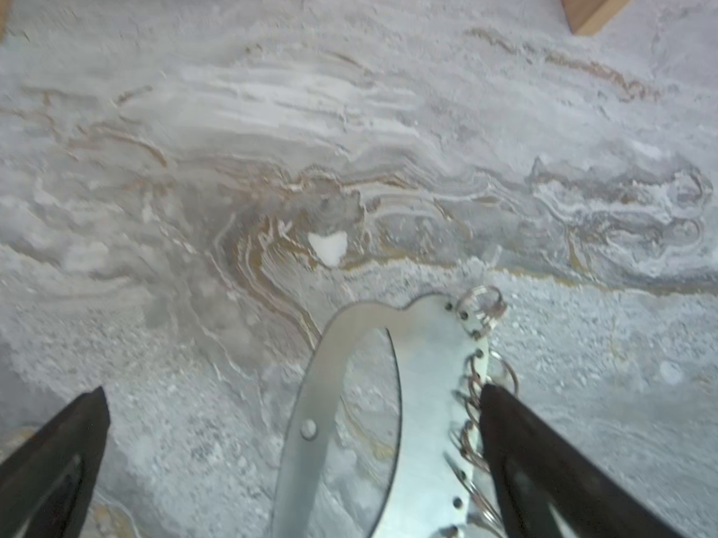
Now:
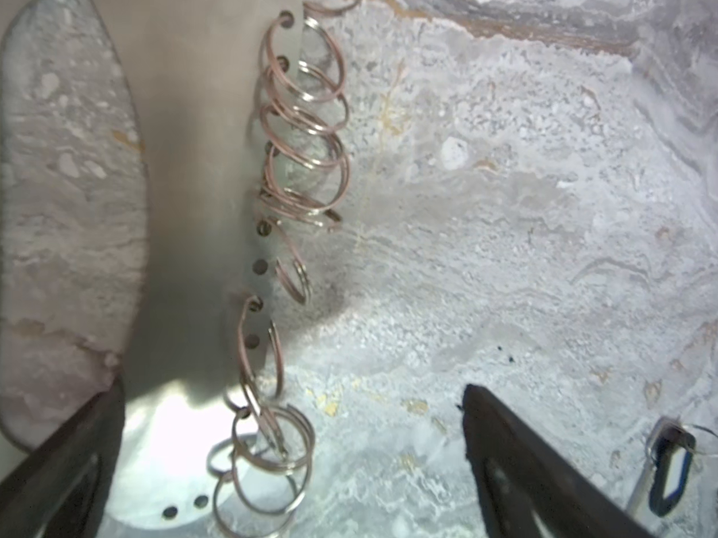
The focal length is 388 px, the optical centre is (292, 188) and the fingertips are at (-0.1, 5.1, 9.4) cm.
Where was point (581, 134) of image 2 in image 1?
out of view
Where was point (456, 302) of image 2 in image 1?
out of view
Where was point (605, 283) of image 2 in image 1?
out of view
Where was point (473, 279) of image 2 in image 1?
out of view
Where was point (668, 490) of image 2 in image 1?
out of view
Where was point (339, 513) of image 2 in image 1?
out of view
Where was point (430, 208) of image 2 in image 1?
[667, 412]
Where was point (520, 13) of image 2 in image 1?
[685, 278]
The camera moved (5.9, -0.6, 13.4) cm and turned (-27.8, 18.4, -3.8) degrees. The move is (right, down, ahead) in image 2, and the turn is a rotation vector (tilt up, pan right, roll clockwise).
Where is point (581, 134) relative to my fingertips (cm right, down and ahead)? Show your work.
In image 1: out of view, so can't triangulate
Estimated depth ≈ 14.3 cm
Right of the camera ≈ 10.7 cm
Down from the camera ≈ -1.8 cm
Offset = (right, down, depth) - fingertips = (10.7, -1.8, 14.3) - (-0.1, 5.1, 9.4) = (10.8, -6.9, 4.9) cm
Between the fingers? no
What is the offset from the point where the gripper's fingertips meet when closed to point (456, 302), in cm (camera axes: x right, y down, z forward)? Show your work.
In image 1: out of view, so can't triangulate
Estimated depth ≈ 13.5 cm
Right of the camera ≈ 5.7 cm
Down from the camera ≈ 3.7 cm
Offset = (right, down, depth) - fingertips = (5.7, 3.7, 13.5) - (-0.1, 5.1, 9.4) = (5.8, -1.4, 4.1) cm
Between the fingers? no
